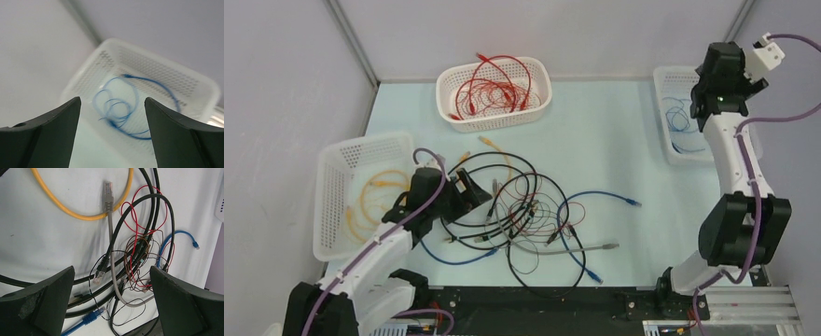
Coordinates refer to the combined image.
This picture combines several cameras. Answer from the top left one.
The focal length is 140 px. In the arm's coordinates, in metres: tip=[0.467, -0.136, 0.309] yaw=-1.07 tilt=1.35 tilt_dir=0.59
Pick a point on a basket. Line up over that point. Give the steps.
Basket: at (164, 61)
Spot straight below the gripper: (151, 130)
Offset right in the image ≈ 0.066 m
Offset up in the image ≈ 0.156 m
Image right, in the arm's axes = (cos(yaw), sin(yaw)) = (cos(-1.07), sin(-1.07)) = (0.480, -0.877)
Image up, in the arm's axes = (-sin(yaw), cos(yaw)) = (0.877, 0.480)
Move = offset right × image right + offset up × image up = 0.066 × (0.480, -0.877) + 0.156 × (0.877, 0.480) = (0.168, 0.017) m
Goal = tip + move = (0.467, -0.136) + (0.168, 0.017) = (0.635, -0.119) m
Distance to move = √(0.168² + 0.017²) = 0.169 m
Lined up already (within 0.02 m)? 0.169 ≥ 0.02, so no
